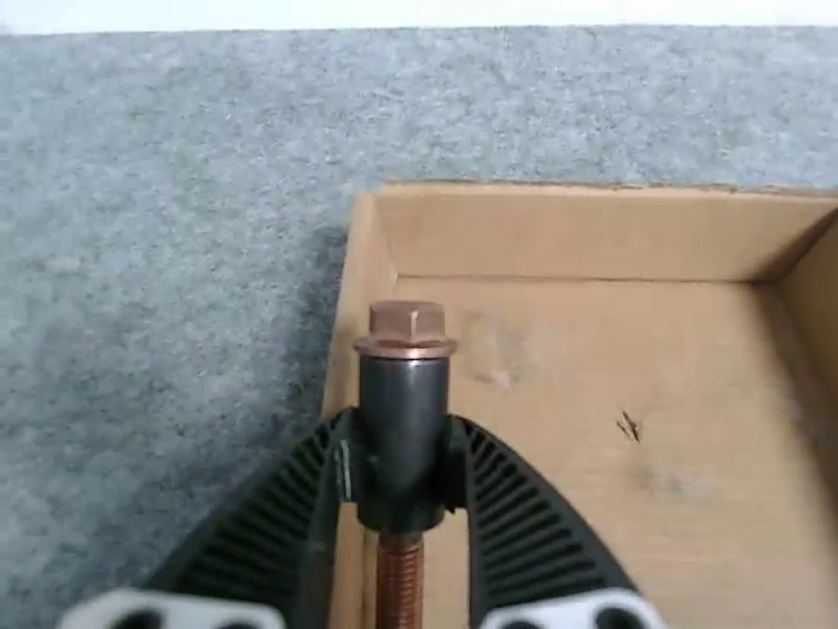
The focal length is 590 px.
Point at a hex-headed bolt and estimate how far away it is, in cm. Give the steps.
Location: (406, 328)
Edge pixels: (405, 300), (405, 358)
Apparent size = 358 - 300 = 58 px
Actual size ~ 1.1 cm
Distance from the camera = focal length * actual size / apparent size = 590 * 1.1 / 58 = 11.2 cm
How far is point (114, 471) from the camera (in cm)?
16.7
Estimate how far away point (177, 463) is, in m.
0.17
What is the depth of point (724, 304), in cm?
20.1
